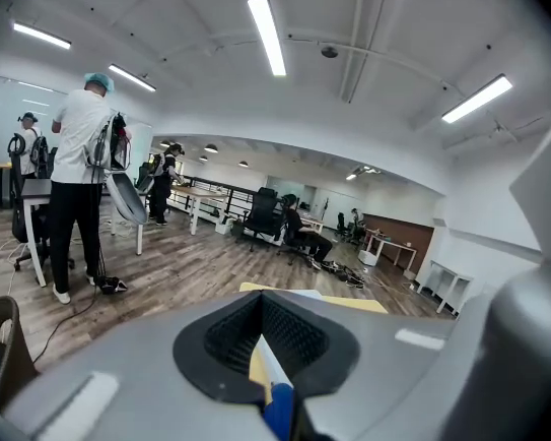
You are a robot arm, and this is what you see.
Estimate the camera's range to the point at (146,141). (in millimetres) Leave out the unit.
3599

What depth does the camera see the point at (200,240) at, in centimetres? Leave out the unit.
248

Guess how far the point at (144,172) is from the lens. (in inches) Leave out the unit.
138

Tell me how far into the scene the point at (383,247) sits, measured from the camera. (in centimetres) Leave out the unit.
534

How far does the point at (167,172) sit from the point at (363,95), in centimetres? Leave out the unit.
419

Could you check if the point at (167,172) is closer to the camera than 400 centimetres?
Yes.

